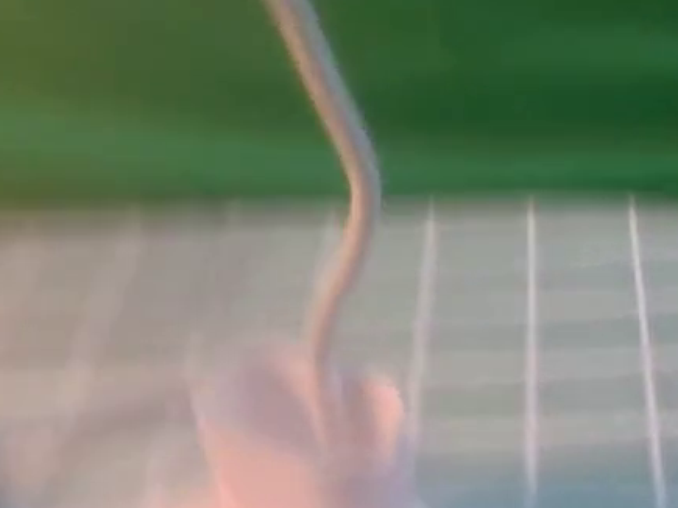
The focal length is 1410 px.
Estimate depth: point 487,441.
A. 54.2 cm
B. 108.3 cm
A. 54.2 cm
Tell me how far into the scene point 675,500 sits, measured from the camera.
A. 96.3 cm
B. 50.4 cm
B. 50.4 cm
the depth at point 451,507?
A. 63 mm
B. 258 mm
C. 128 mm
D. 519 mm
D. 519 mm
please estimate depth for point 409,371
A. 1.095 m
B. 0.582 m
B. 0.582 m
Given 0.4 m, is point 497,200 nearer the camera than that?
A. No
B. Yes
A. No
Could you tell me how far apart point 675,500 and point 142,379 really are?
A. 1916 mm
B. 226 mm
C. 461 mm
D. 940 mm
B. 226 mm
